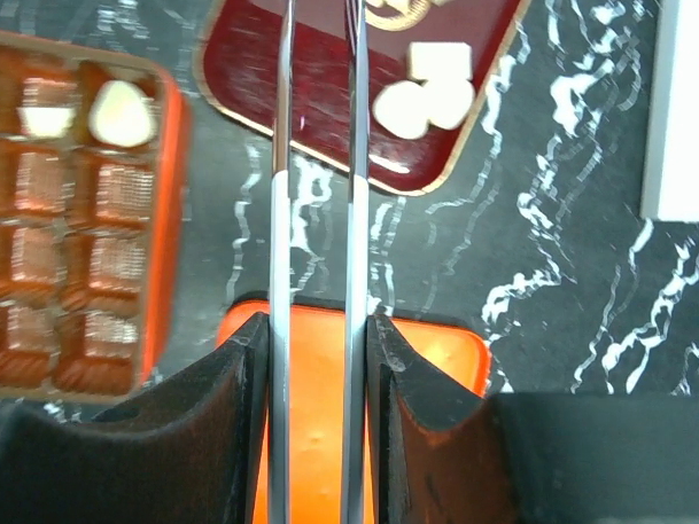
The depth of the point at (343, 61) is 12.4 in.
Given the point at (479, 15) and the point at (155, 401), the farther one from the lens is the point at (479, 15).
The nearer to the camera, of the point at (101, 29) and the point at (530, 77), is the point at (101, 29).
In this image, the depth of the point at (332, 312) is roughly 13.1 in.
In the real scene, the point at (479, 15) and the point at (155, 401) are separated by 12.9 in, point to point.
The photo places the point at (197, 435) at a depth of 2.9 in.
